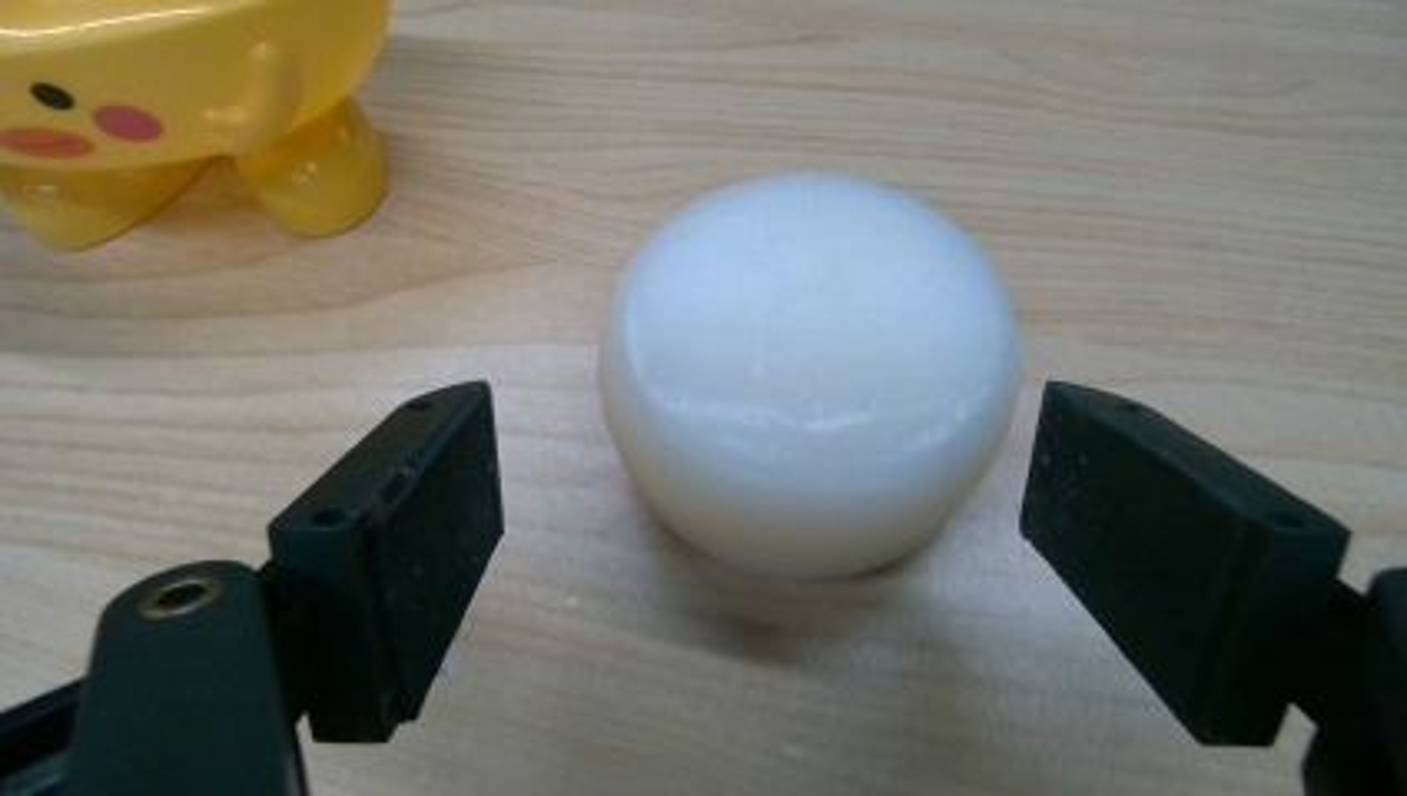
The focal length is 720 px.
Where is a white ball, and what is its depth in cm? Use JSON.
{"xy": [814, 349], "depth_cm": 10.5}
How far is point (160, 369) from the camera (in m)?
0.15
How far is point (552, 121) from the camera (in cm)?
19.0
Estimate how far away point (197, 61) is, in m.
0.13
